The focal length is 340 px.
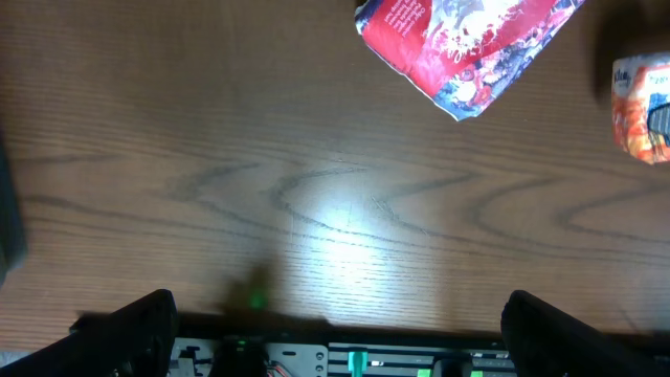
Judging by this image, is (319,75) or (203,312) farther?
(203,312)

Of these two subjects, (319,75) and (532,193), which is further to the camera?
(532,193)

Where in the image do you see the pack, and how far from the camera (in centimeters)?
[644, 110], 25.2 centimeters

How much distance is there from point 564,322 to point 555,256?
360 mm

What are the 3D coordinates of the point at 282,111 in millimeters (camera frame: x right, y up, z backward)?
(-53, 74, -324)

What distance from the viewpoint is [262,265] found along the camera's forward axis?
0.382 meters

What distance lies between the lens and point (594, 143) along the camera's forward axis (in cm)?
33.1

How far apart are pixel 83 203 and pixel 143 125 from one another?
11.7 centimetres

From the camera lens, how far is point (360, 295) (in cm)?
39.4

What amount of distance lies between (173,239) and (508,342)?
1.186 ft

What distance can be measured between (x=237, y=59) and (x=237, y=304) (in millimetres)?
272

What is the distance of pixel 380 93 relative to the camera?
318 millimetres

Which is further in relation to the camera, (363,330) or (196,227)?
(363,330)

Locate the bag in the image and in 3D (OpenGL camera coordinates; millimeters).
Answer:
(460, 47), at (90, 104, -249)

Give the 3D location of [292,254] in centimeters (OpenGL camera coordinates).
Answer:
(-5.0, -7.3, -37.8)

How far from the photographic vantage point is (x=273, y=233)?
0.368 m

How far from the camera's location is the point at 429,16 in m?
0.240

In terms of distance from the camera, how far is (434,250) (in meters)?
0.373

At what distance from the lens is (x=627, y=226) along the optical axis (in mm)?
360
